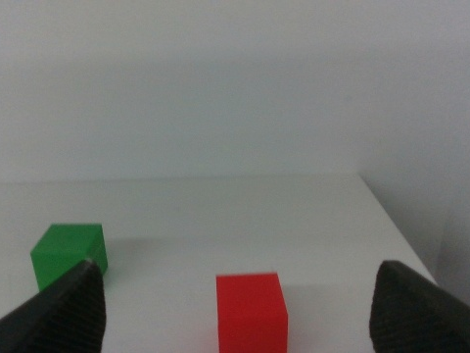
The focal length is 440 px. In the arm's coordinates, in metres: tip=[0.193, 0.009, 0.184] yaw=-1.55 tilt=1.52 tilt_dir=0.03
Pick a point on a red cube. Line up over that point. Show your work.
Red cube: at (251, 309)
Going straight down, the gripper lands: below the picture
Gap right in the picture ≈ 0.017 m
Gap up in the picture ≈ 0.157 m
Picture right, in the arm's axes = (cos(yaw), sin(yaw)) = (cos(-1.55), sin(-1.55)) = (0.021, -1.000)
Picture up, in the arm's axes = (-sin(yaw), cos(yaw)) = (1.000, 0.021)
Move = gap right × picture right + gap up × picture up = 0.017 × (0.021, -1.000) + 0.157 × (1.000, 0.021) = (0.157, -0.014) m
New position = tip + move = (0.193, 0.009) + (0.157, -0.014) = (0.350, -0.005) m
Distance to move = √(0.157² + (-0.014)²) = 0.158 m
Lined up already (within 0.02 m)? 0.158 ≥ 0.02, so no
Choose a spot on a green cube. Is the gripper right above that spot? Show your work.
Green cube: at (70, 254)
Going straight down, the gripper lands: below the picture
Gap right in the picture ≈ -0.135 m
Gap up in the picture ≈ 0.232 m
Picture right, in the arm's axes = (cos(yaw), sin(yaw)) = (cos(-1.55), sin(-1.55)) = (0.021, -1.000)
Picture up, in the arm's axes = (-sin(yaw), cos(yaw)) = (1.000, 0.021)
Move = gap right × picture right + gap up × picture up = -0.135 × (0.021, -1.000) + 0.232 × (1.000, 0.021) = (0.229, 0.140) m
New position = tip + move = (0.193, 0.009) + (0.229, 0.140) = (0.422, 0.149) m
Distance to move = √(0.229² + 0.140²) = 0.268 m
Lined up (within 0.02 m)? 0.268 ≥ 0.02, so no
